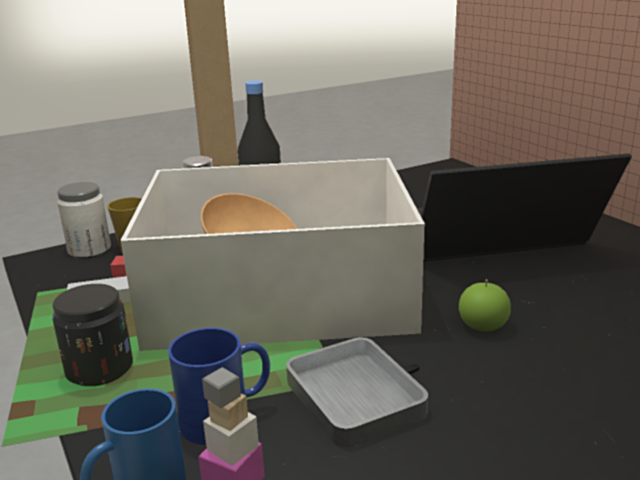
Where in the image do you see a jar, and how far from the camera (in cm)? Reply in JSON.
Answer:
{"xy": [83, 219], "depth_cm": 121.2}

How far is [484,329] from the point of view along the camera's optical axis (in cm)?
94.9

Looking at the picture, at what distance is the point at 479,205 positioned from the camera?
1.098 metres

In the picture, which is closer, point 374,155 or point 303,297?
point 303,297

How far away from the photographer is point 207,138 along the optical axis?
3829mm

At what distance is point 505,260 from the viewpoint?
1.178 meters

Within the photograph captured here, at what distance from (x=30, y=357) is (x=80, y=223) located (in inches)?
12.97

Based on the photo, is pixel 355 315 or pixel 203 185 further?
pixel 203 185

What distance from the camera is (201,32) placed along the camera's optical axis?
360.9cm

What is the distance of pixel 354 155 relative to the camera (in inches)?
164.05

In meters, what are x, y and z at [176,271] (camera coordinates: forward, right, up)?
(0.907, -0.192, -0.042)

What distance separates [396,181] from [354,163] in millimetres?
117

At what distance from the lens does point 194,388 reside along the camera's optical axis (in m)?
0.739

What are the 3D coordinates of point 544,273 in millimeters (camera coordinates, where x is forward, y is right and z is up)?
(1128, 374, -56)

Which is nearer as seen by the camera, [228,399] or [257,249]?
[228,399]

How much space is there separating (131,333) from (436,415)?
1.522ft

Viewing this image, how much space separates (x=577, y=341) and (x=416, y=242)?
266mm

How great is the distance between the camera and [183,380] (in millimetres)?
740
